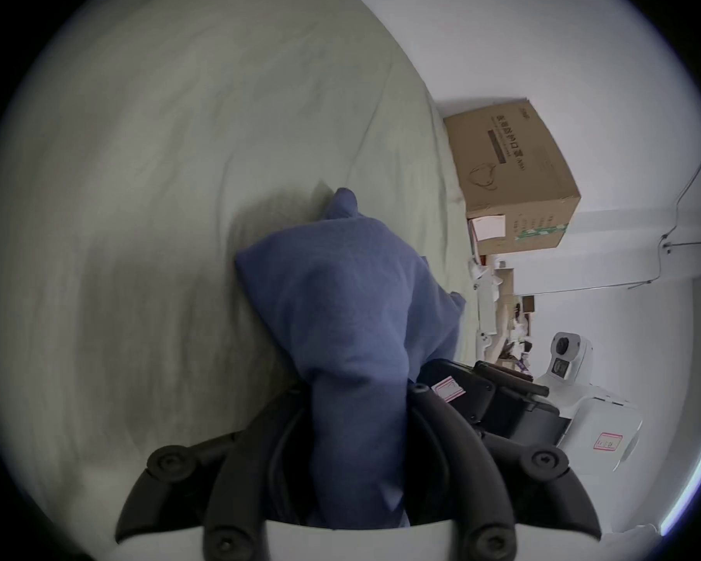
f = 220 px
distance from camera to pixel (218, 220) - 0.067 m
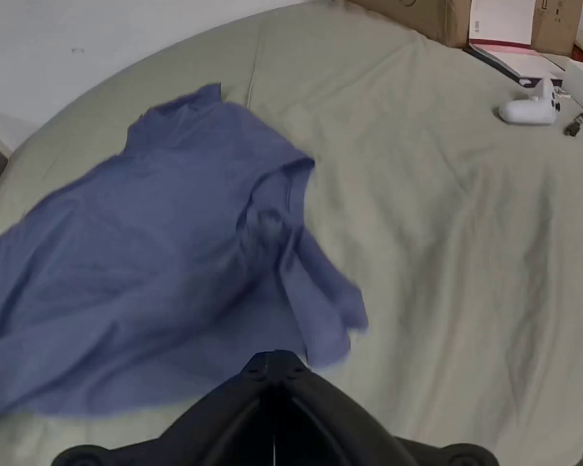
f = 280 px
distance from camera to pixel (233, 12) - 0.728 m
